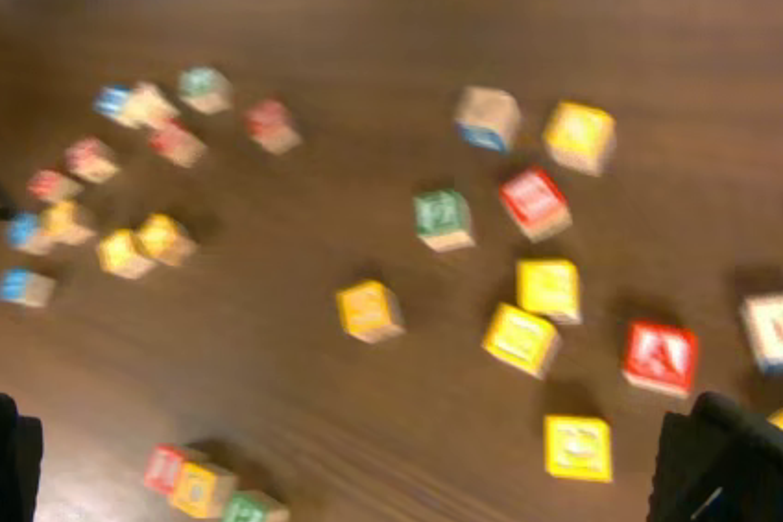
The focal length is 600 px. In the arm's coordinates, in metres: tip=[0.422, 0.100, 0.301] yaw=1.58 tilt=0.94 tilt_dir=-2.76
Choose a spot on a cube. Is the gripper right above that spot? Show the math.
Cube: pixel (577, 438)
Spot straight below the gripper: (550, 468)
Error right in the image ≈ 0.019 m
Error up in the image ≈ 0.015 m
Image right, in the arm's axes = (cos(yaw), sin(yaw)) = (cos(1.58), sin(1.58)) = (-0.009, 1.000)
Image up, in the arm's axes = (-sin(yaw), cos(yaw)) = (-1.000, -0.009)
Move = error right * image right + error up * image up = 0.019 * (-0.009, 1.000) + 0.015 * (-1.000, -0.009) = (-0.015, 0.019) m
Target = tip + move = (0.422, 0.100) + (-0.015, 0.019) = (0.407, 0.119) m
Distance to move = sqrt((-0.015)^2 + 0.019^2) = 0.024 m
Lined up (within 0.02 m)? 0.024 >= 0.02, so no
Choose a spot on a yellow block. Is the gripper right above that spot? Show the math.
Yellow block: pixel (525, 336)
Spot straight below the gripper: (550, 468)
Error right in the image ≈ 0.000 m
Error up in the image ≈ 0.072 m
Image right, in the arm's axes = (cos(yaw), sin(yaw)) = (cos(1.58), sin(1.58)) = (-0.009, 1.000)
Image up, in the arm's axes = (-sin(yaw), cos(yaw)) = (-1.000, -0.009)
Move = error right * image right + error up * image up = 0.000 * (-0.009, 1.000) + 0.072 * (-1.000, -0.009) = (-0.072, -0.001) m
Target = tip + move = (0.422, 0.100) + (-0.072, -0.001) = (0.350, 0.099) m
Distance to move = sqrt((-0.072)^2 + (-0.001)^2) = 0.072 m
Lined up (within 0.02 m)? 0.072 >= 0.02, so no
